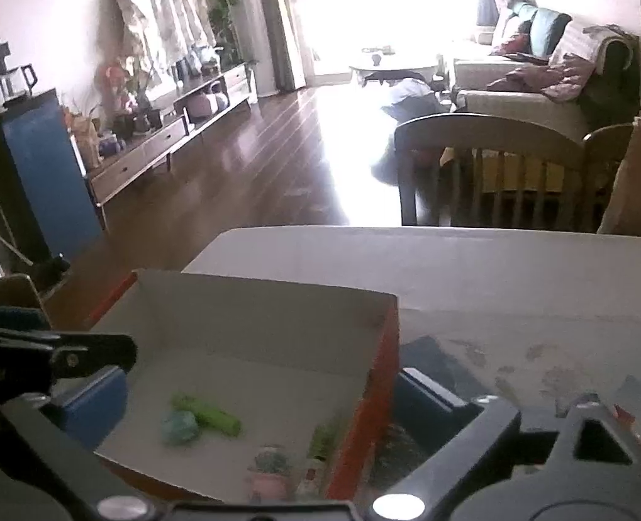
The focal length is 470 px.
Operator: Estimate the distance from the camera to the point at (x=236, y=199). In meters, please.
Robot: 2.70
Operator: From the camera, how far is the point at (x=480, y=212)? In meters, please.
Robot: 1.93
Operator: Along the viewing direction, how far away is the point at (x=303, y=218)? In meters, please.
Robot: 2.43
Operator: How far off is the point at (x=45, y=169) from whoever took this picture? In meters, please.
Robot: 2.00
